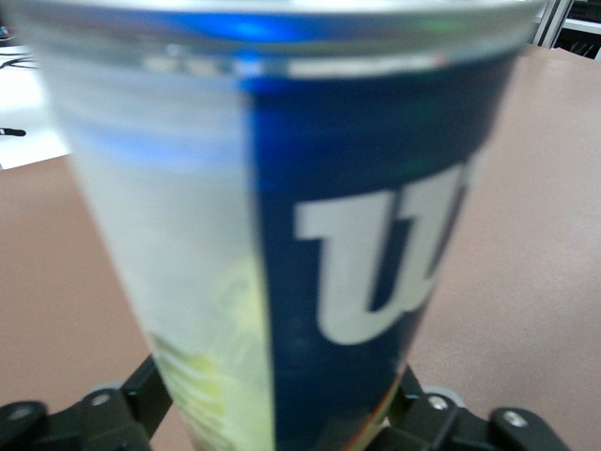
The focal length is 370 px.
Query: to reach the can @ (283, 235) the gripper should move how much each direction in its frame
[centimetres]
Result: 0.5 cm right / 6.6 cm up / 6.1 cm back
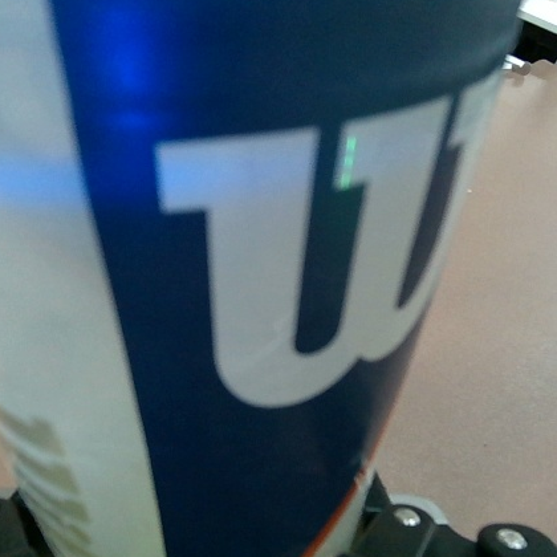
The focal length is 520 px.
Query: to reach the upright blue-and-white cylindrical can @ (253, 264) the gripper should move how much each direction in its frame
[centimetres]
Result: 1.2 cm right / 7.3 cm up / 9.6 cm back
